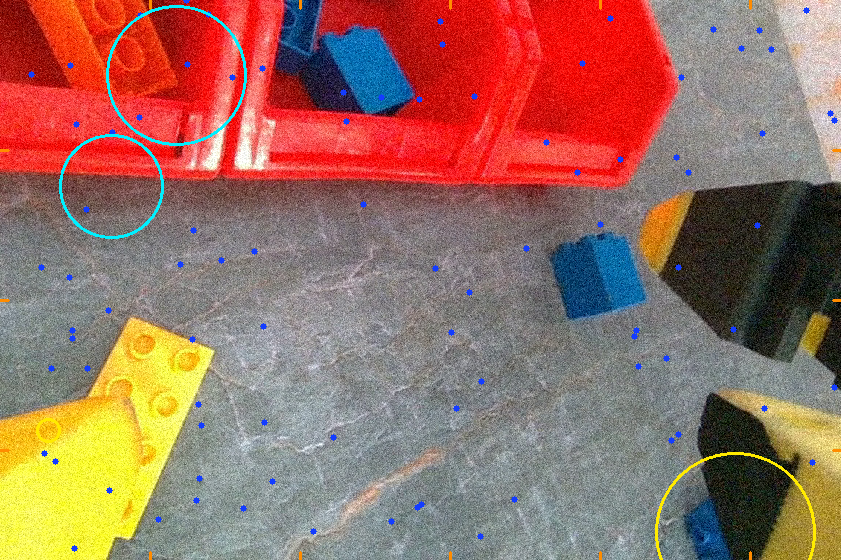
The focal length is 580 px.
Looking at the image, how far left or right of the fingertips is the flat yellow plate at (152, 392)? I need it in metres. Taken left-right from the claw, the flat yellow plate at (152, 392) is located 0.090 metres to the left.
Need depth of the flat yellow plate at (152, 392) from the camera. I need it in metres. The scene depth at the flat yellow plate at (152, 392) is 0.195 metres.
